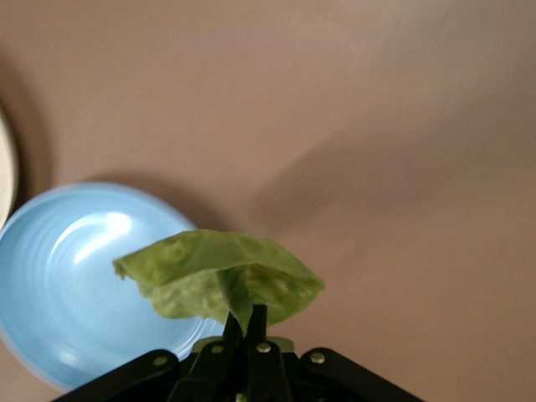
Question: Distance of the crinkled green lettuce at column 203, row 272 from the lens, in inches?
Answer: Estimated at 5.2in.

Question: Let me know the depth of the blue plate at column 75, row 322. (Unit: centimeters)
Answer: Its depth is about 29.2cm.

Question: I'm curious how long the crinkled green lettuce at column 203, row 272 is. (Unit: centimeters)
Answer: Best guess, 8.9cm.

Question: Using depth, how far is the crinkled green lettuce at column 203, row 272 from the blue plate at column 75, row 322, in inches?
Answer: That's roughly 9.2in.

